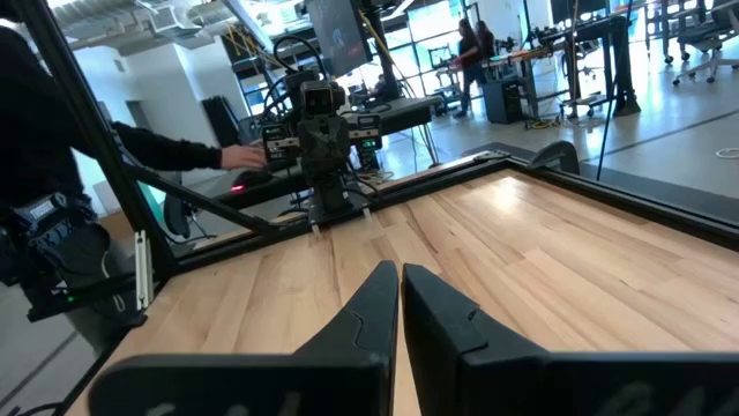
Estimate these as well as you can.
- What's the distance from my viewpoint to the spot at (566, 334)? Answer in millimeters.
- 328 mm.
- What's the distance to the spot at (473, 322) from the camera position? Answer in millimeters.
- 68 mm.
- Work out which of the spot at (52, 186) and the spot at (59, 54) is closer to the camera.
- The spot at (59, 54).
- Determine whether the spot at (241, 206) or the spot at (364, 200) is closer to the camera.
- The spot at (364, 200).
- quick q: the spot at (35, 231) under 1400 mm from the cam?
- Yep.
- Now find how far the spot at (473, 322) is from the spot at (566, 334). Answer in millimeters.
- 317 mm.
